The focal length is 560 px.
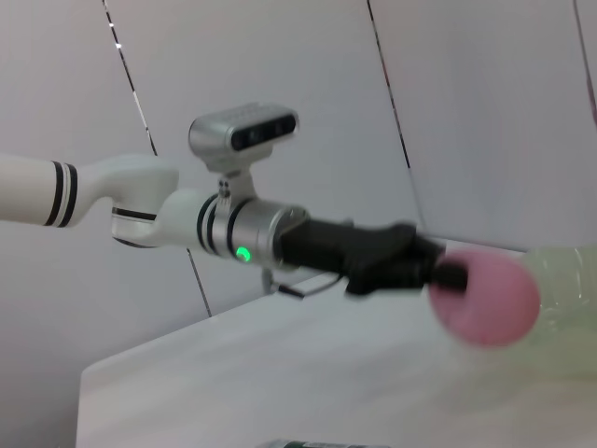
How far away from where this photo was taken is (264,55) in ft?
2.906

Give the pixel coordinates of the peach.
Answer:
(485, 295)

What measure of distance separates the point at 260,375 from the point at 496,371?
25.2 centimetres

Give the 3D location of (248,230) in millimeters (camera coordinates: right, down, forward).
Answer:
(-47, 4, 471)

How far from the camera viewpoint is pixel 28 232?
0.808 m

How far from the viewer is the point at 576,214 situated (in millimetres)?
675

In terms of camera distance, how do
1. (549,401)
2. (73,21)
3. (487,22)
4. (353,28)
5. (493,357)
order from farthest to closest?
1. (353,28)
2. (73,21)
3. (487,22)
4. (493,357)
5. (549,401)

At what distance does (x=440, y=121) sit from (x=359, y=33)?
0.210 metres

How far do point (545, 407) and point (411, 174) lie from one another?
61.0 cm

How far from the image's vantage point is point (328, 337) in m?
0.671

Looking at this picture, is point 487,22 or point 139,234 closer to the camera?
point 139,234

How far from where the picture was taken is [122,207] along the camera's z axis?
54.3 centimetres

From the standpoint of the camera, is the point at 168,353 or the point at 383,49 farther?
the point at 383,49

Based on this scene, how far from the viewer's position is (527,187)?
28.96 inches

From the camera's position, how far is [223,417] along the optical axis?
1.809 feet

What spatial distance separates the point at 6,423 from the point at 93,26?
58.0cm

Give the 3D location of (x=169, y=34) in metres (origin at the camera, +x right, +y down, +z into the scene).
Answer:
(-0.199, -0.281, 0.836)

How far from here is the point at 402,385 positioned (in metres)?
0.515
